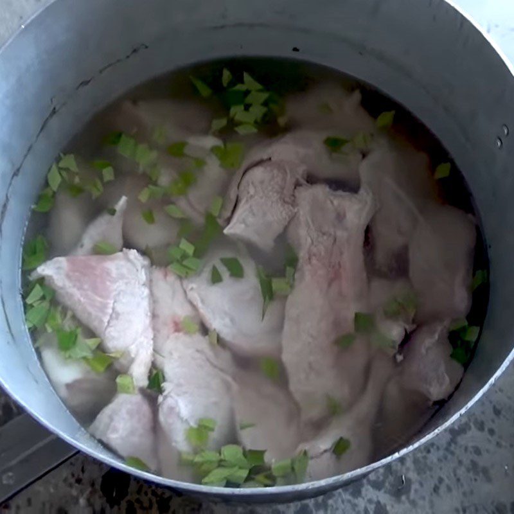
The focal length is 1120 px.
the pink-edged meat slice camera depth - 48.7 cm
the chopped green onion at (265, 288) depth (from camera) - 50.3 cm
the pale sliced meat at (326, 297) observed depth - 49.3 cm
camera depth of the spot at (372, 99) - 53.9 cm
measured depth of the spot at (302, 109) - 53.4 cm
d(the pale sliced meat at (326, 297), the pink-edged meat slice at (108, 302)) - 9.5 cm
